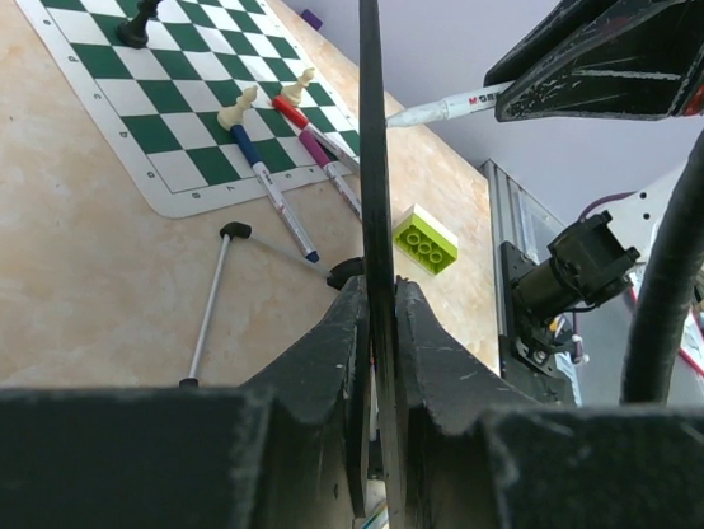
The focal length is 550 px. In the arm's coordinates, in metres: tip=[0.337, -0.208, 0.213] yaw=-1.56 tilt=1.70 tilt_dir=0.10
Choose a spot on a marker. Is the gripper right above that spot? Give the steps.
Marker: at (306, 137)
Going straight down, the gripper lands at: (122, 524)
Error right in the image: about 0.053 m
Error up in the image: about 0.379 m
Image right, in the arm's axes = (cos(yaw), sin(yaw)) = (cos(-1.56), sin(-1.56)) = (0.011, -1.000)
Image up, in the arm's axes = (-sin(yaw), cos(yaw)) = (1.000, 0.011)
Move = error right * image right + error up * image up = 0.053 * (0.011, -1.000) + 0.379 * (1.000, 0.011) = (0.380, -0.049) m
Target = tip + move = (0.337, -0.208) + (0.380, -0.049) = (0.717, -0.257) m
Length of the move = sqrt(0.380^2 + (-0.049)^2) = 0.383 m
Lined up (within 0.02 m)? 0.383 >= 0.02, so no
